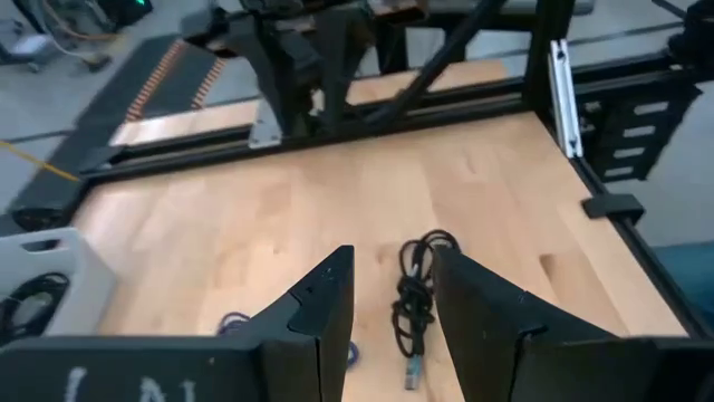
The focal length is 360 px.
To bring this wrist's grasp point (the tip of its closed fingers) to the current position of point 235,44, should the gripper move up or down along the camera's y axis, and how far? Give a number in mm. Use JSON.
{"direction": "up", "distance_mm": 134}

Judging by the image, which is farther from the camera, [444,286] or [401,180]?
[401,180]

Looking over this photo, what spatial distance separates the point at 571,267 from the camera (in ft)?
1.223

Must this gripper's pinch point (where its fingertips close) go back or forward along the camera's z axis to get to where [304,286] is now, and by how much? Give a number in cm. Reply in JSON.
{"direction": "back", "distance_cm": 3.2}

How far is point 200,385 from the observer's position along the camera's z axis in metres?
0.036

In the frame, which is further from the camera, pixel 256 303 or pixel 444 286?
pixel 256 303

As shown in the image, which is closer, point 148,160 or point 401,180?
point 401,180

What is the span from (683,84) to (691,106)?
4.6cm

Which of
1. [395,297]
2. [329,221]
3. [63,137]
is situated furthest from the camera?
[63,137]

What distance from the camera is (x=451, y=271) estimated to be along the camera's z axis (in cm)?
8.8

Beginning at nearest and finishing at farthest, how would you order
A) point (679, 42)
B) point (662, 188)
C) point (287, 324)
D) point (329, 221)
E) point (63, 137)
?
point (287, 324)
point (329, 221)
point (679, 42)
point (662, 188)
point (63, 137)

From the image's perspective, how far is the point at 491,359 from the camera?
0.069 m

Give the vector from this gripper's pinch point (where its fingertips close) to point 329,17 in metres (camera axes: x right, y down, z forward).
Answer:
(-0.030, -0.143, 0.128)

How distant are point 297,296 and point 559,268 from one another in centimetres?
37.7

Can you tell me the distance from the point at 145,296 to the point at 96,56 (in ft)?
12.730

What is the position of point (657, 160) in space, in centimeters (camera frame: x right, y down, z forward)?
(51.8, -7.7, 62.2)

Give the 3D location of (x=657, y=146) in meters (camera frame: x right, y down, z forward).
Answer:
(0.498, -0.097, 0.599)

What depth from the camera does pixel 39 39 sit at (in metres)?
3.531

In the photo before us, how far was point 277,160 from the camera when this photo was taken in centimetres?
57.2

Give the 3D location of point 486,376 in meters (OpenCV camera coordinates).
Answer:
(0.025, 0.034, 0.071)

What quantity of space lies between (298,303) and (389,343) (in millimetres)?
308

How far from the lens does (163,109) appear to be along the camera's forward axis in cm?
247.5

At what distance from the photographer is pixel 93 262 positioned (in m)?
0.420

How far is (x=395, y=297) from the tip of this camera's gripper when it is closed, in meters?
0.286

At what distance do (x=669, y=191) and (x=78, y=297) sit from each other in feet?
6.269

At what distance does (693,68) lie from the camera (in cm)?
52.3

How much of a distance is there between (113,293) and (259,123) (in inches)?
12.78
